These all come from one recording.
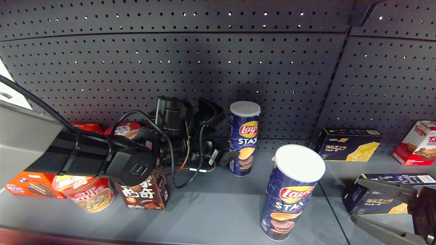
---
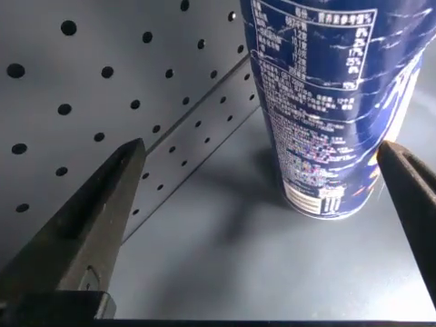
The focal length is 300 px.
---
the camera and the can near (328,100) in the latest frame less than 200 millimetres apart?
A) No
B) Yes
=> B
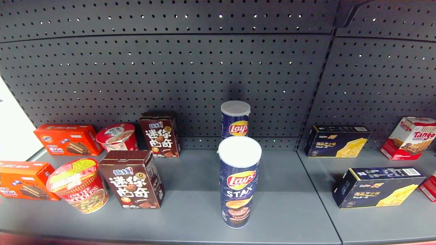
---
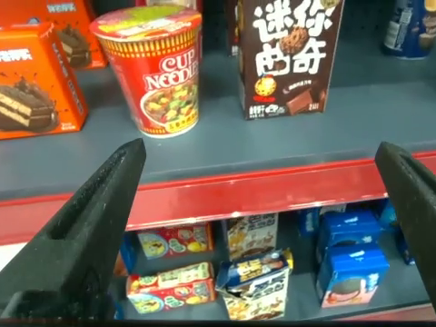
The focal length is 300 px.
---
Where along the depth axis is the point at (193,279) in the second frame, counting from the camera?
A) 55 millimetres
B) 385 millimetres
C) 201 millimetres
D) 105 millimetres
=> C
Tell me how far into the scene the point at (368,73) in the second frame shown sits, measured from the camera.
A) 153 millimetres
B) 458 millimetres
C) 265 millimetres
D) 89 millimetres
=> D
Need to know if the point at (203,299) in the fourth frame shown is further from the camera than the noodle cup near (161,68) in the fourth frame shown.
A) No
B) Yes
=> B
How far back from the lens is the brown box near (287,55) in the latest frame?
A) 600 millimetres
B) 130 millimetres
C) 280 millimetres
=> C
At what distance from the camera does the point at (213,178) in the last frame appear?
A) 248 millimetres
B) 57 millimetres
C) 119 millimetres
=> A
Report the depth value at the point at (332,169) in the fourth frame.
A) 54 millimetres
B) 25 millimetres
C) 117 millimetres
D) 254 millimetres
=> D
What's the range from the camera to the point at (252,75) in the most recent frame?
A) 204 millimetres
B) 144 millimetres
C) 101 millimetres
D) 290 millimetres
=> D
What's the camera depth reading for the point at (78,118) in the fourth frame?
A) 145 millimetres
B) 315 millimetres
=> B
